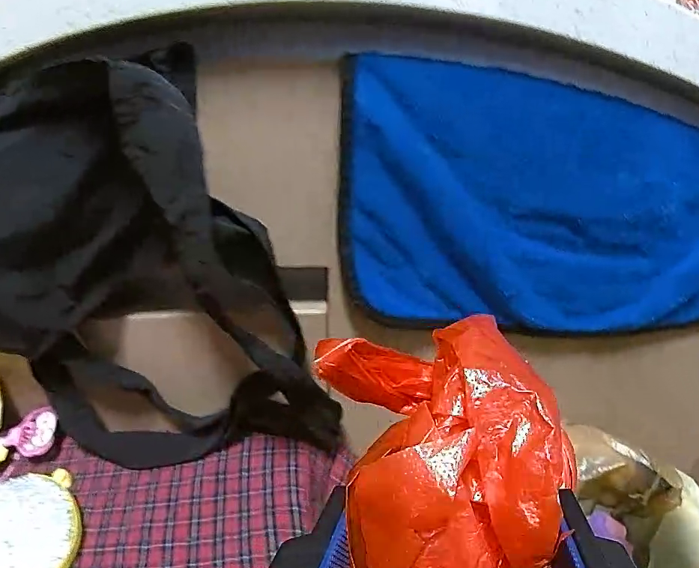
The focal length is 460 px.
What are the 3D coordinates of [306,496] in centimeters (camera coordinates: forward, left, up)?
(27.3, 3.2, -13.3)

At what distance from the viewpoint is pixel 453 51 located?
0.791 ft

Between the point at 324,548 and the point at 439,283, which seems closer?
the point at 324,548

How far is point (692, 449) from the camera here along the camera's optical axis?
1.235 feet

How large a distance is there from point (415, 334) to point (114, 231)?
208mm

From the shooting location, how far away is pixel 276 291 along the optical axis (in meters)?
0.27

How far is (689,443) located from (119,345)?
54.6 cm

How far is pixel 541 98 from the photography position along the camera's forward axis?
245mm

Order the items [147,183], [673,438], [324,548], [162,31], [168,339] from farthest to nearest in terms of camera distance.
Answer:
[673,438] > [168,339] > [162,31] > [147,183] > [324,548]

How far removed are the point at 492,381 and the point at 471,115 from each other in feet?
0.64

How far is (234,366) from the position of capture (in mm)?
311

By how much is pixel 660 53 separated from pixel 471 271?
0.630 ft

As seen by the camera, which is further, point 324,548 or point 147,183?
point 147,183

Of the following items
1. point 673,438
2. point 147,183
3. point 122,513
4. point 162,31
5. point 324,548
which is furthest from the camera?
point 673,438

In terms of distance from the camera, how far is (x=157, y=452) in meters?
0.29

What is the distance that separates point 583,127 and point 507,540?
0.26 metres

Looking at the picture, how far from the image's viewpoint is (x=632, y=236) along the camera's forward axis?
0.900ft

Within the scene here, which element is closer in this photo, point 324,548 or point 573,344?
point 324,548

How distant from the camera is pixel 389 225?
10.57 inches

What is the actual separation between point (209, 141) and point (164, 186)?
0.212 feet

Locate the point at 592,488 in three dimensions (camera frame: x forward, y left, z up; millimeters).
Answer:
(261, -164, -137)

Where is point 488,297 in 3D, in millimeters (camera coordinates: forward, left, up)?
(288, -89, -8)

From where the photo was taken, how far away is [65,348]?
0.28 m
